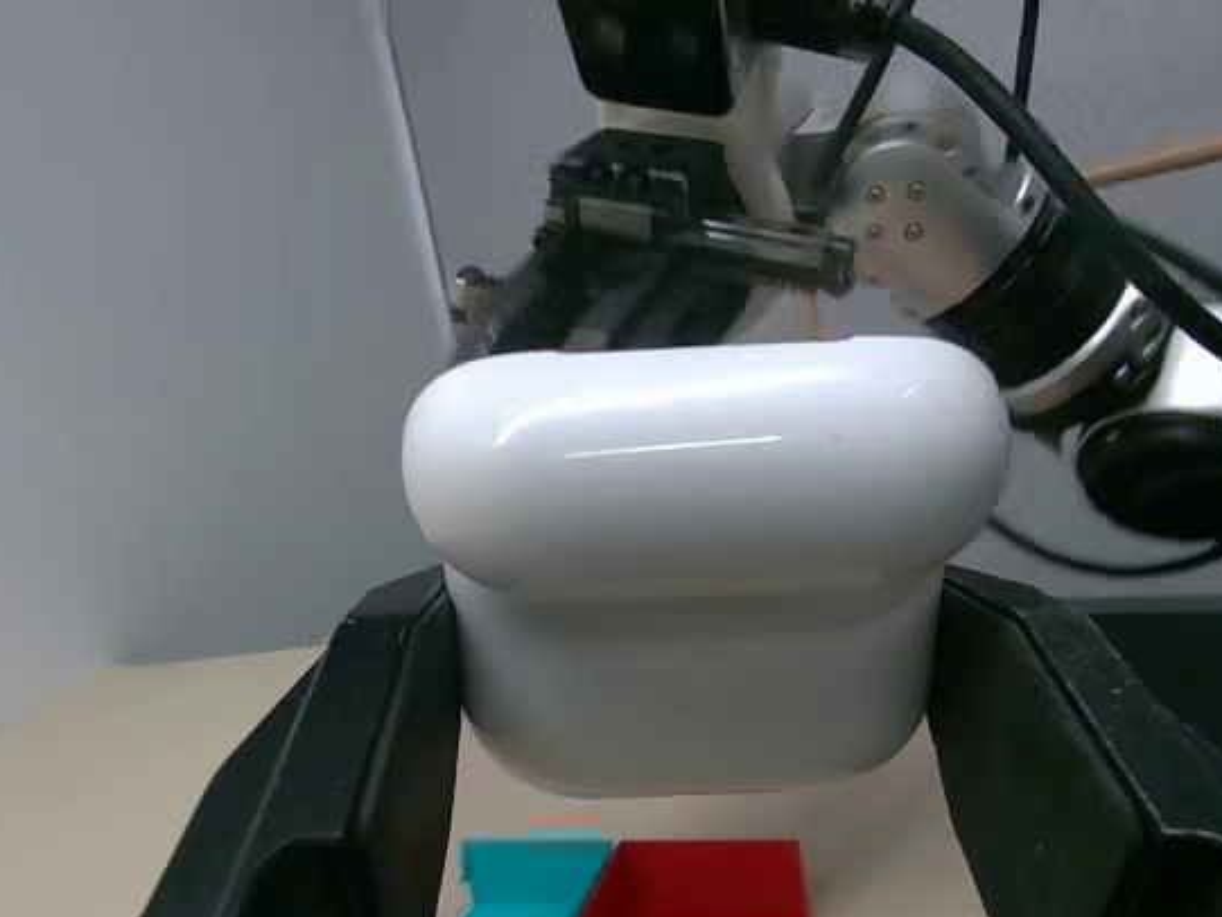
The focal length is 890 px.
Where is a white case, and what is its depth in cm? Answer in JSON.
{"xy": [694, 543], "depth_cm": 7.2}
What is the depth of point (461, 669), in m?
0.09
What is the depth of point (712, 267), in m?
0.20
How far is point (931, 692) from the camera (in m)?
0.09
